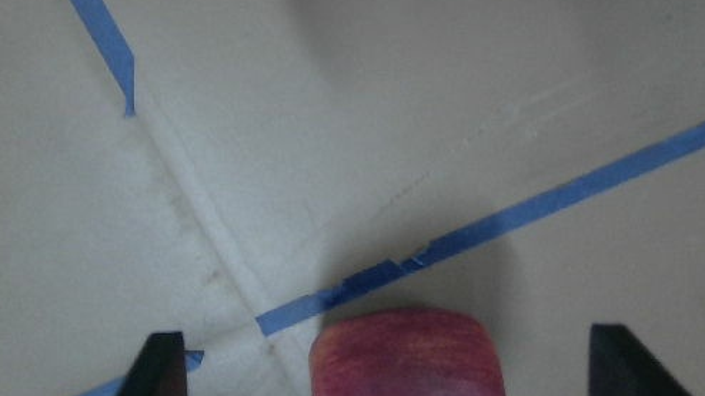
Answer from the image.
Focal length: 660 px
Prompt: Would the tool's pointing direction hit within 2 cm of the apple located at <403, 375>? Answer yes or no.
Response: No

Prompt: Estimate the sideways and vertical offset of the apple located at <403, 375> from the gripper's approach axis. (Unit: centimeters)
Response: Right 1.0 cm, down 3.6 cm

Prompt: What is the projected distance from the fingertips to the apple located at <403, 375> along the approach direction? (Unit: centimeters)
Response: 5.0 cm

